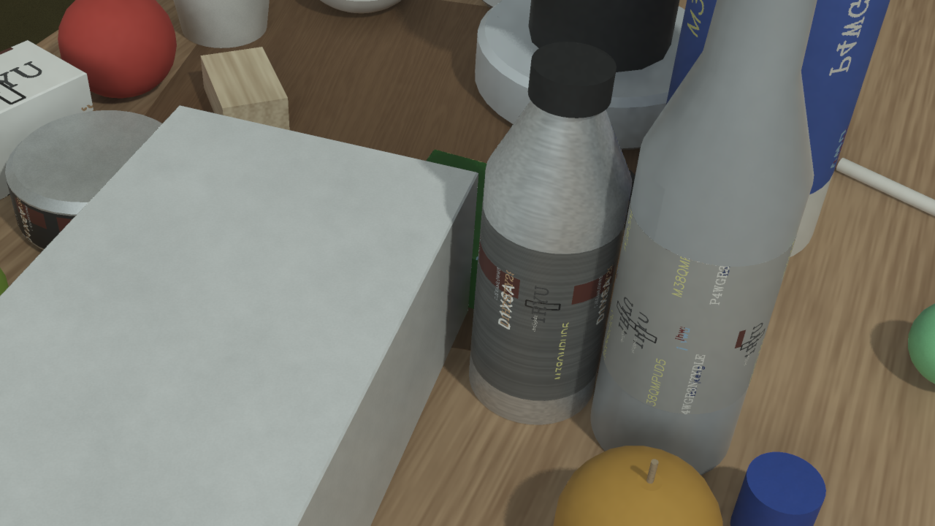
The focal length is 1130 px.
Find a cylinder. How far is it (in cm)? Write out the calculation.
Position in the image: (779, 492)
Edges: (741, 489), (825, 489)
Size in pixels = 825 − 741 = 84 px
Real size ≈ 3.1 cm
Depth = focal length × real size ÷ size in pixels = 1130 × 3.1 ÷ 84 = 41.7 cm
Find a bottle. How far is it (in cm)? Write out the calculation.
Position in the image: (550, 242)
Edges: (481, 226), (622, 239)
Size in pixels = √((622 − 481)² + (239 − 226)²) = 142 px
Real size ≈ 5.4 cm
Depth = focal length × real size ÷ size in pixels = 1130 × 5.4 ÷ 142 = 43.0 cm
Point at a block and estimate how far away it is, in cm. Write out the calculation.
Position in the image: (245, 87)
Edges: (208, 97), (282, 87)
Size in pixels = √((282 − 208)² + (97 − 87)²) = 75 px
Real size ≈ 4.1 cm
Depth = focal length × real size ÷ size in pixels = 1130 × 4.1 ÷ 75 = 61.8 cm
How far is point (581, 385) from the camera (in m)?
0.474
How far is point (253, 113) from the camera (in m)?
0.619
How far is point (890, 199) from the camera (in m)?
0.619
